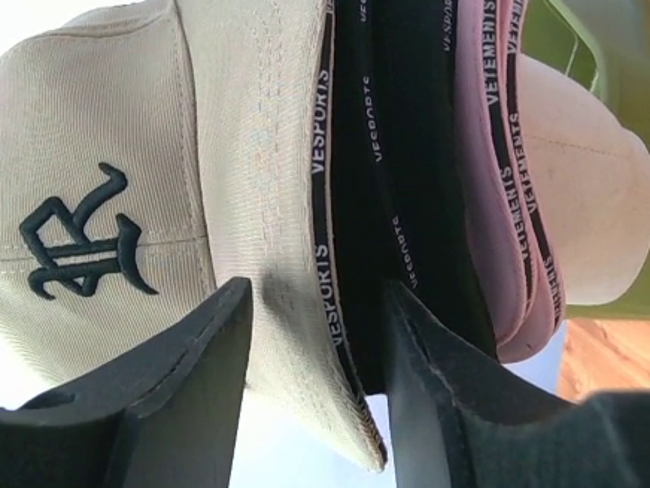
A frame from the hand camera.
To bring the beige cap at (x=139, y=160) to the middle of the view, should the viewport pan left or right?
left
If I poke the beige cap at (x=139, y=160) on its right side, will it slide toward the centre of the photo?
no
